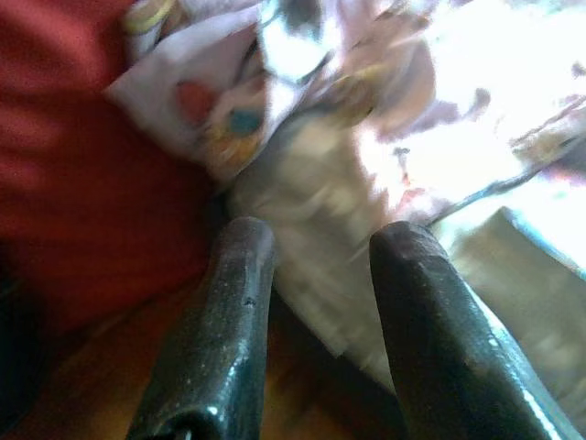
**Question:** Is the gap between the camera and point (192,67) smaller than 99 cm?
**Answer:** Yes

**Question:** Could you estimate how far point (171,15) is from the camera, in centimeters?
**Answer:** That's 42.4 cm.

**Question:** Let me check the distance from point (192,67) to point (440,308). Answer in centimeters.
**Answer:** 44.1 cm

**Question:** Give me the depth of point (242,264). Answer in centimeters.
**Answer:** Around 7.3 cm.

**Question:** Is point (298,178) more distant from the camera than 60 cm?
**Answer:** No

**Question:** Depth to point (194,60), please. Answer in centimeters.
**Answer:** Depth: 42.9 cm.

